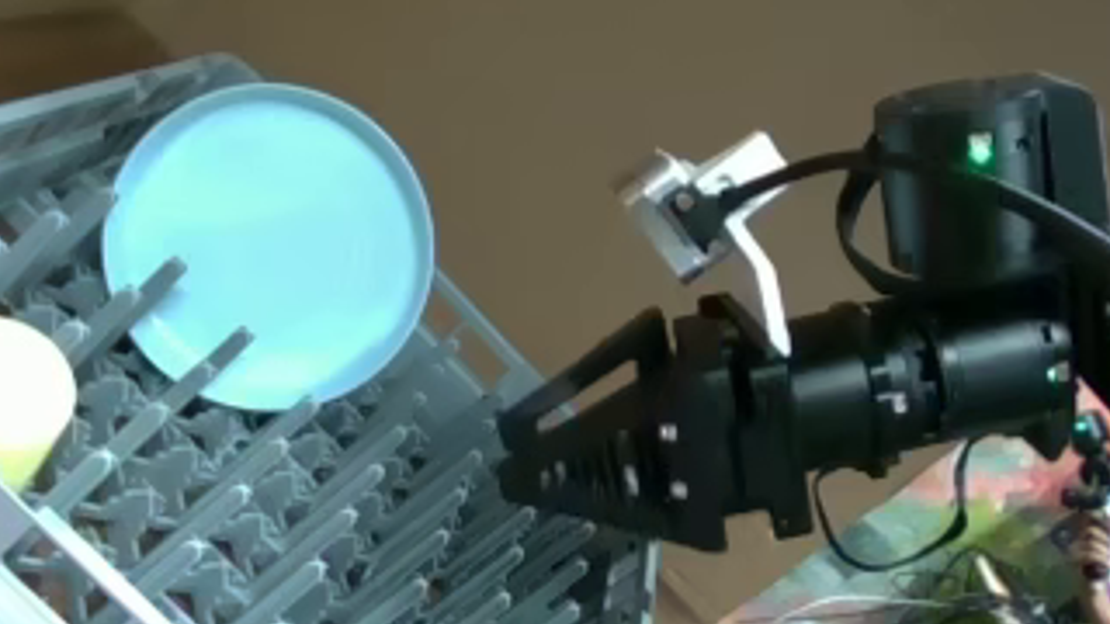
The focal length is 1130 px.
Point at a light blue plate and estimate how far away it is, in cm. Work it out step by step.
Location: (268, 185)
Edges: (105, 247), (431, 247)
Size in the image = 431 - 105 = 326 px
True size ≈ 18.4 cm
Distance = focal length · true size / size in the image = 1130 · 18.4 / 326 = 63.8 cm
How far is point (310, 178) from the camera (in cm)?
66.2
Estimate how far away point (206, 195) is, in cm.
65.2
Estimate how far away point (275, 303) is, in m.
0.663
